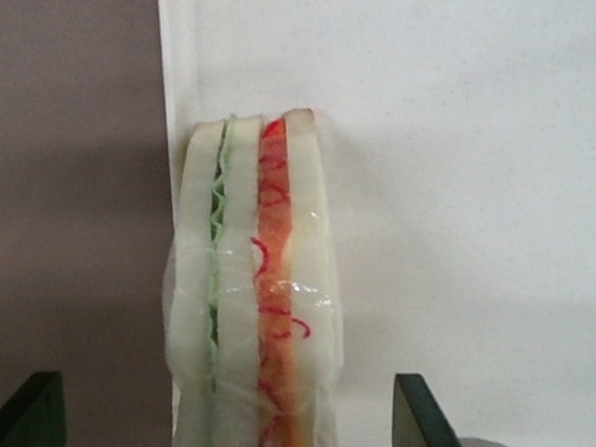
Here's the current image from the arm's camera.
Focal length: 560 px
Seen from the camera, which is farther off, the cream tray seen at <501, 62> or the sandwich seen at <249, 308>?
The cream tray.

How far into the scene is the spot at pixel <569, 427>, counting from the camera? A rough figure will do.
About 237 millimetres.

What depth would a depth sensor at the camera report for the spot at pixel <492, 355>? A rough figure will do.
About 232 millimetres.

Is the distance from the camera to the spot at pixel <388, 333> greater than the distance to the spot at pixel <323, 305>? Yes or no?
Yes.

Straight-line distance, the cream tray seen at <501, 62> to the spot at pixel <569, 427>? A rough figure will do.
About 151 millimetres.

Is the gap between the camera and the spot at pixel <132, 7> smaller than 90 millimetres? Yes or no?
No.

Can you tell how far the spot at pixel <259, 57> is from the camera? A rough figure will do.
About 209 millimetres.

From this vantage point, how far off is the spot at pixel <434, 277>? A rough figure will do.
About 225 millimetres.

